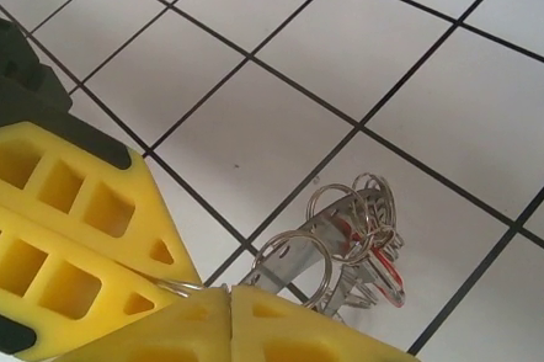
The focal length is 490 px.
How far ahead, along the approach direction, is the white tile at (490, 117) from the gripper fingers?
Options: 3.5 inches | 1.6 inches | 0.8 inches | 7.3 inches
7.3 inches
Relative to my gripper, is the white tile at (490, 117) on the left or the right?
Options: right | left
right
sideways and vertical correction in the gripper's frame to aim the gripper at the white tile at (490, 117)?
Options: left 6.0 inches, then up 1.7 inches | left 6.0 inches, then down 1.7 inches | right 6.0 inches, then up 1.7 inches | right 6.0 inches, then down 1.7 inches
right 6.0 inches, then down 1.7 inches
